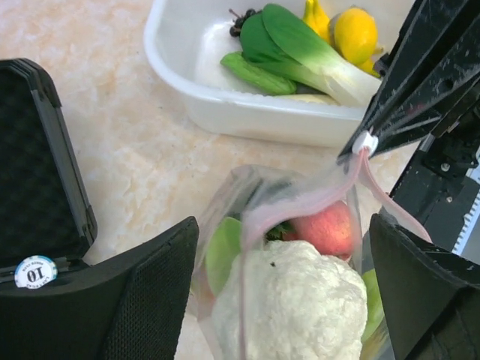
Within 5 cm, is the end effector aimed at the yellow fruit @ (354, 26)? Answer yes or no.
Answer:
no
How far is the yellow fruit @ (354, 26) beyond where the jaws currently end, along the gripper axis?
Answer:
about 0.363 m
